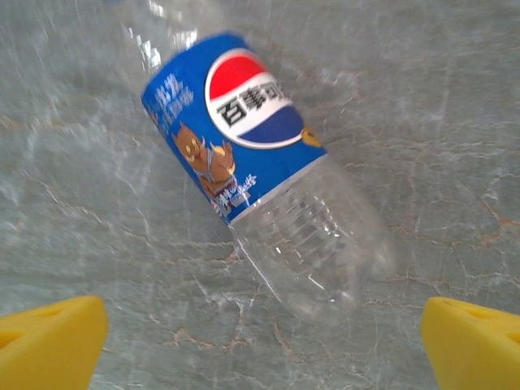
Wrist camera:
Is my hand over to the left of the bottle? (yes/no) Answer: yes
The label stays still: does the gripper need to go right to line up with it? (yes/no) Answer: no
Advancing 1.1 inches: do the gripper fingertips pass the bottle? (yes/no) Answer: no
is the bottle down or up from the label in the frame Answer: down
